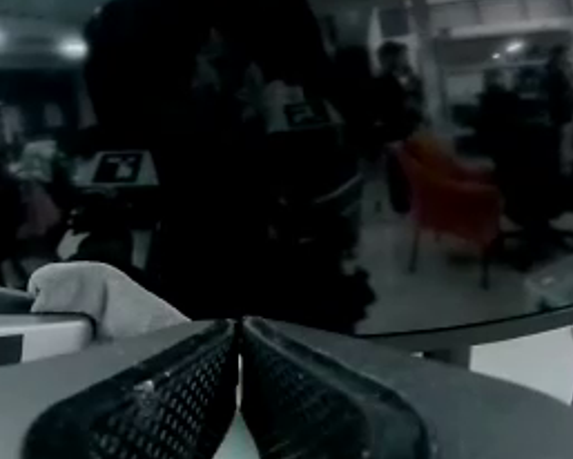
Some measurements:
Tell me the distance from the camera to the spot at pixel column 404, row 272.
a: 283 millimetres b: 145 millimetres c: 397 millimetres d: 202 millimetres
d
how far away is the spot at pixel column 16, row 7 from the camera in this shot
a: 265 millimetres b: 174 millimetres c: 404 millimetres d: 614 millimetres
b
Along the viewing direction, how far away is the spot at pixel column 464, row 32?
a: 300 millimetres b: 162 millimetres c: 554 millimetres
b
